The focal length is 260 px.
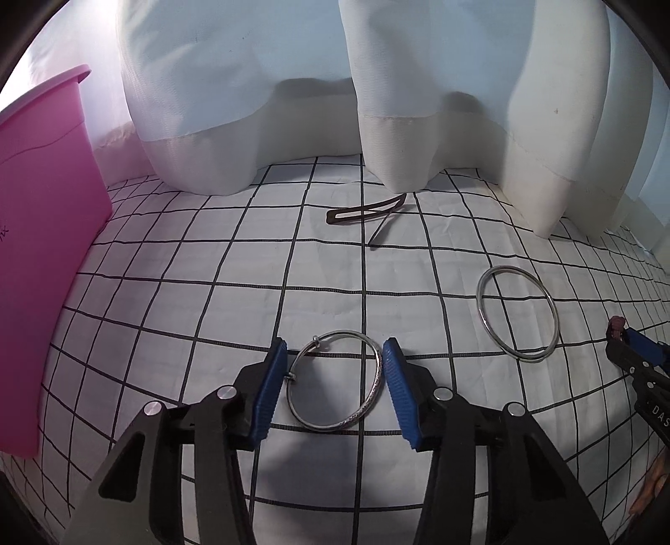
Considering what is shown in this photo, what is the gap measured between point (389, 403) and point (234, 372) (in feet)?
0.262

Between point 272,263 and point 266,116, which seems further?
point 266,116

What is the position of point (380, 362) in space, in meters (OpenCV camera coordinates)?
(0.023, 0.041, 0.124)

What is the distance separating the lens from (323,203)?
0.201 m

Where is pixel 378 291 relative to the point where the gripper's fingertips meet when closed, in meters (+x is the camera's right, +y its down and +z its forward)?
(0.026, -0.028, 0.020)

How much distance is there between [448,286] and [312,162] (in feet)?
0.612

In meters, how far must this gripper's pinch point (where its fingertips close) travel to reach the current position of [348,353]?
0.008

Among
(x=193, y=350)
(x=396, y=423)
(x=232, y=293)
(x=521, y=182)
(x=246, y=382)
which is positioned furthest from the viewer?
(x=521, y=182)

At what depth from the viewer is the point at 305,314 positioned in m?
0.142

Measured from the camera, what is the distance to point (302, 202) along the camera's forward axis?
202 mm

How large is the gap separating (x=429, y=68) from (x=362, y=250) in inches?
6.72

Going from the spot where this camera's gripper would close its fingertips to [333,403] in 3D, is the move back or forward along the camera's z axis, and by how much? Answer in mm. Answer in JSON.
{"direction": "back", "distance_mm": 18}

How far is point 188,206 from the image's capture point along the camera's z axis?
206 mm

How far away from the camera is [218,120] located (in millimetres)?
166

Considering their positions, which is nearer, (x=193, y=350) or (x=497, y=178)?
(x=193, y=350)

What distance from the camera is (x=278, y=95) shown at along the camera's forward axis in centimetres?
20.3

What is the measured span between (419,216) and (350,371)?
134 mm

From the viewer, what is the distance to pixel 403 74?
139 mm

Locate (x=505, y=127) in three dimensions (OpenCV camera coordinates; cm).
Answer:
(16.6, -14.9, 17.6)

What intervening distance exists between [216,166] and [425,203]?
186mm

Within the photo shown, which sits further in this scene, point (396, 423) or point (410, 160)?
point (410, 160)

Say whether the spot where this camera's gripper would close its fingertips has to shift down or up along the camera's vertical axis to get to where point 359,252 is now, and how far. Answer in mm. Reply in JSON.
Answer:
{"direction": "up", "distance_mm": 54}

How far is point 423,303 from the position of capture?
146 mm

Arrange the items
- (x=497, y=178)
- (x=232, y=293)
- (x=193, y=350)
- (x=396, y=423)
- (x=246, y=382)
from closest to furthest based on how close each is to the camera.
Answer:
(x=246, y=382) → (x=396, y=423) → (x=193, y=350) → (x=232, y=293) → (x=497, y=178)

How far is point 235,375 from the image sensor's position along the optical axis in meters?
0.119

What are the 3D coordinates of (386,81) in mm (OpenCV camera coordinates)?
(37, -143, 142)

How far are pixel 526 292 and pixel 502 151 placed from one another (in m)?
0.154
